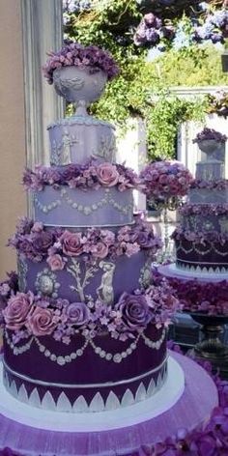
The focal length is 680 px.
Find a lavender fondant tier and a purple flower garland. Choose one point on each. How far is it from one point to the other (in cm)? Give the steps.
Lavender fondant tier: at (86, 277), depth ≈ 160.1 cm
Purple flower garland: at (82, 242), depth ≈ 157.5 cm
Gap in the image plane ≈ 8.5 cm
Depth gap = 160.1 - 157.5 = 2.6 cm
Distance = √(gap in the image plane² + depth gap²) = √(8.5² + 2.6²) = 8.9 cm
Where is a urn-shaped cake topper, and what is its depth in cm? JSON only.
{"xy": [79, 73], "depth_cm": 162.8}
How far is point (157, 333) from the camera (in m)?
1.677
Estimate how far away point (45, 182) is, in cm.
164.2
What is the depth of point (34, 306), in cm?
158.6
